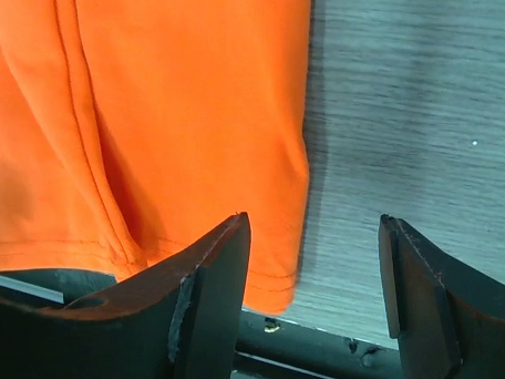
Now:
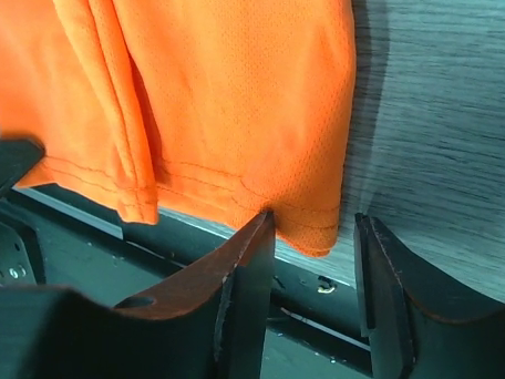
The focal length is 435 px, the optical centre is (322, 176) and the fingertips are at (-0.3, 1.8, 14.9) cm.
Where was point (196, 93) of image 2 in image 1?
[172, 187]
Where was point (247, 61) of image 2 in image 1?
[217, 163]
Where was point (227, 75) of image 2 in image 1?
[200, 174]
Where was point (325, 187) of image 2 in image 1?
[288, 255]
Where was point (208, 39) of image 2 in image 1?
[184, 145]
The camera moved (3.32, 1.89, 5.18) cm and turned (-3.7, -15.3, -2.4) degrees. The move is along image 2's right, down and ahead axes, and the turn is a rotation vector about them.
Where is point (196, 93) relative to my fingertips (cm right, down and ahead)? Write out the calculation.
In image 1: (172, 187)
Lens distortion: small
Without the rotation = (172, 187) rotated by (3.7, 15.3, 2.4) degrees = (294, 155)
Shift in x = 294 - 196 = 98 px
Pixels from centre = 294 - 322 = -28 px
Depth = (focal length * move right - pixels from centre * move ahead) / shift = (435 * 3.32 - (-28) * 5.18) / 98 = (1444.2 - (-145.04)) / 98 = 1589.24 / 98 = 16.2 cm
Right of the camera = (x - centre x) * depth / focal length = (196 - 322) * 16.2 / 435 = -4.7 cm
Down from the camera = (y - centre y) * depth / focal length = (93 - 176) * 16.2 / 435 = -3.1 cm
Offset = (right, down, depth) - fingertips = (-4.7, -3.1, 16.2) - (-0.3, 1.8, 14.9) = (-4.4, -4.9, 1.3) cm
Would the fingertips close on that exact spot? no
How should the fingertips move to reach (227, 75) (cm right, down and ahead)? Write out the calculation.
In image 1: (200, 174)
Lens distortion: small
Without the rotation = (200, 174) rotated by (3.7, 15.3, 2.4) degrees = (320, 144)
Shift in x = 320 - 227 = 93 px
Pixels from centre = 320 - 322 = -2 px
Depth = (focal length * move right - pixels from centre * move ahead) / shift = (435 * 3.32 - (-2) * 5.18) / 93 = (1444.2 - (-10.36)) / 93 = 1454.56 / 93 = 15.6 cm
Right of the camera = (x - centre x) * depth / focal length = (227 - 322) * 15.6 / 435 = -3.4 cm
Down from the camera = (y - centre y) * depth / focal length = (75 - 176) * 15.6 / 435 = -3.6 cm
Offset = (right, down, depth) - fingertips = (-3.4, -3.6, 15.6) - (-0.3, 1.8, 14.9) = (-3.1, -5.4, 0.7) cm
Would the fingertips close on that exact spot? no
